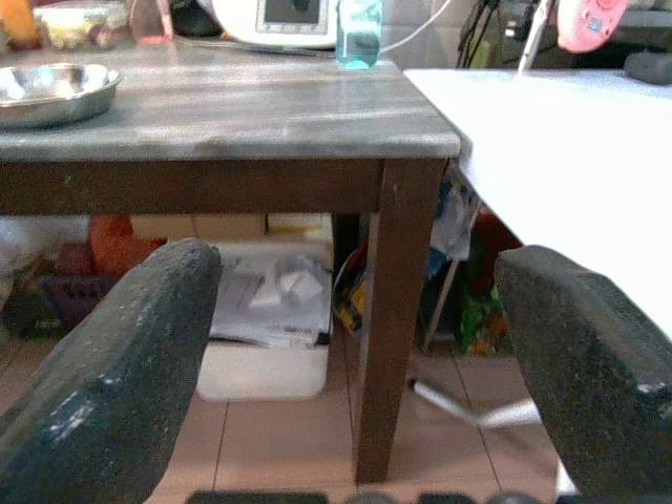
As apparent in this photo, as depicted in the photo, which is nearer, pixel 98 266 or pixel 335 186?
pixel 335 186

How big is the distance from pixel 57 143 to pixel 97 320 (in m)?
0.379

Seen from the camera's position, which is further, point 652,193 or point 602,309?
point 652,193

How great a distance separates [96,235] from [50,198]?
648mm

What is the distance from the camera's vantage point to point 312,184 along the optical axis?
0.420 metres

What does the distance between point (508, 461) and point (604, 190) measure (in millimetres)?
759

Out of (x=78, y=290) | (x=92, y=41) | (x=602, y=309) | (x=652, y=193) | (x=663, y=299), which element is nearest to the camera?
(x=602, y=309)

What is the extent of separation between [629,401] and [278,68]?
64.3 centimetres

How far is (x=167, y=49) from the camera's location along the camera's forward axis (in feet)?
2.402

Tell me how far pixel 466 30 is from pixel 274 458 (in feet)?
3.206

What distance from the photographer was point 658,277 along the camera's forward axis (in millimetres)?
214

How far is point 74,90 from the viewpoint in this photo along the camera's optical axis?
1.510 feet

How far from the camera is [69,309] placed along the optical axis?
107.9cm

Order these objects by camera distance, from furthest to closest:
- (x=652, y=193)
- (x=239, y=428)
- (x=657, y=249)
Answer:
(x=239, y=428) > (x=652, y=193) > (x=657, y=249)

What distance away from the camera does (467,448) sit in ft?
2.903

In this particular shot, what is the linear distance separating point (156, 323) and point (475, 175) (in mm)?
373

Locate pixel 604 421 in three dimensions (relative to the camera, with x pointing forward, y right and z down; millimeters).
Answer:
(66, 42, 28)

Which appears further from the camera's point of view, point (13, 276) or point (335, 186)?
point (13, 276)

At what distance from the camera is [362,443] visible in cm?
74.1

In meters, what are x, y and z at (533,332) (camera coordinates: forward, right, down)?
(0.086, 0.040, 0.018)

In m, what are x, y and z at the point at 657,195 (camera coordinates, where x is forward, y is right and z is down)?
(0.297, 0.226, -0.034)

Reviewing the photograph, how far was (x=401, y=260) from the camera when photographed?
1.611ft

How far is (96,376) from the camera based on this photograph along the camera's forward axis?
0.057 meters
